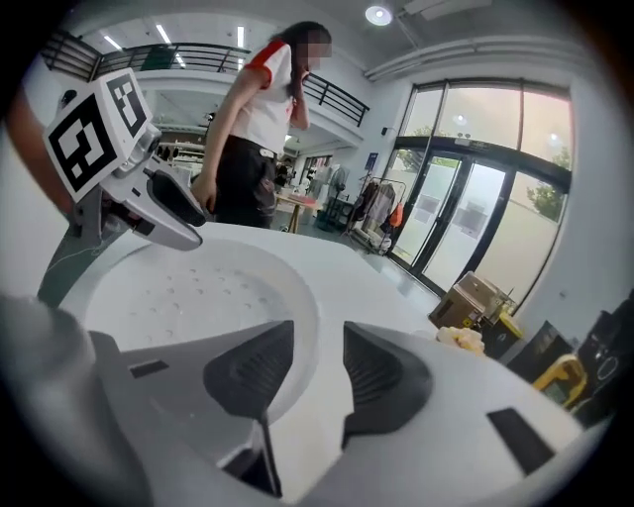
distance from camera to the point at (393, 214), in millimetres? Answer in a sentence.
The distance between the lens and the point at (393, 214) is 2534 mm.

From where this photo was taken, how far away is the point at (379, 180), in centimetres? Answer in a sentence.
From where the picture was taken, the point at (379, 180) is about 317.8 cm away.

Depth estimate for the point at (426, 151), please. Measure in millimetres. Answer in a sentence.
The estimated depth of the point at (426, 151) from the camera is 2212 mm.

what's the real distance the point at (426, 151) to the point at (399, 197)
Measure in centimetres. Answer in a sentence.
The point at (426, 151) and the point at (399, 197) sit about 110.6 cm from each other.

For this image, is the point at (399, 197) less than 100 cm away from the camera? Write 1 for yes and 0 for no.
0

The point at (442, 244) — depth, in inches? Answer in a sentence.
The point at (442, 244) appears at a camera distance of 83.7 in.

